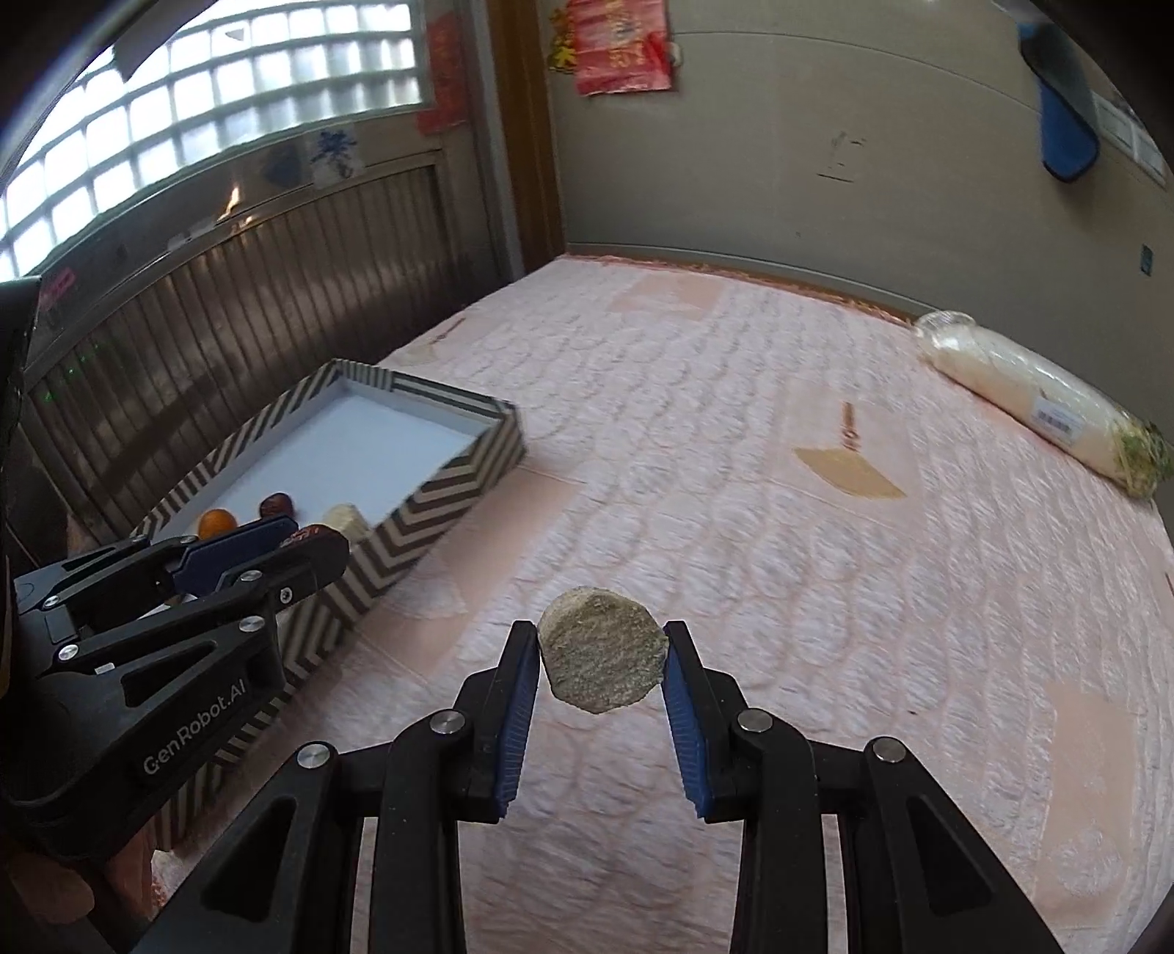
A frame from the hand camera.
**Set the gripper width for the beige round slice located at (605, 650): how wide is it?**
3.0 cm

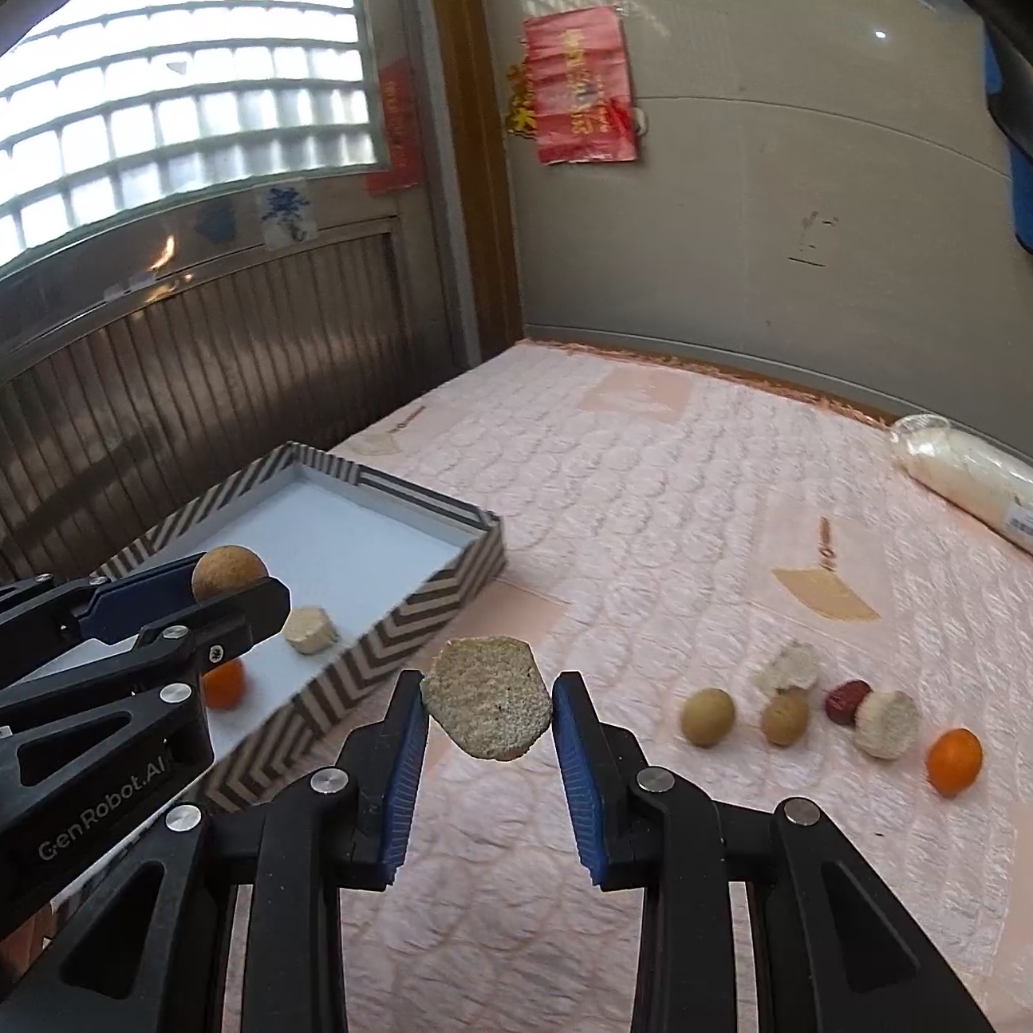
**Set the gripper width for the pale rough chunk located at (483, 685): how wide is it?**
2.6 cm

